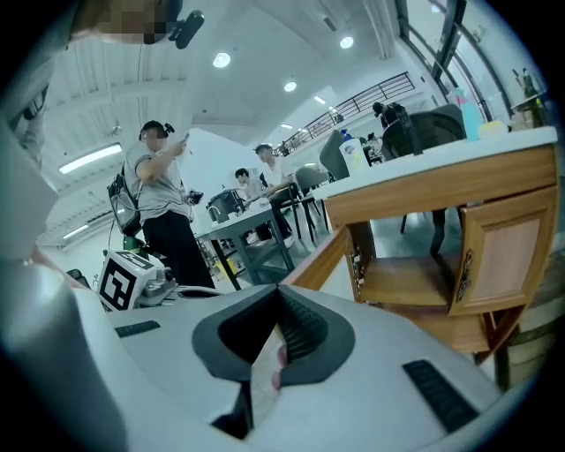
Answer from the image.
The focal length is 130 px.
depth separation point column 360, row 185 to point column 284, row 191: 1.19 meters.
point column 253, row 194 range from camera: 2.26 meters.
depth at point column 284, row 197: 1.42 meters.
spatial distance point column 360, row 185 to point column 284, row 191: 1.23 meters.
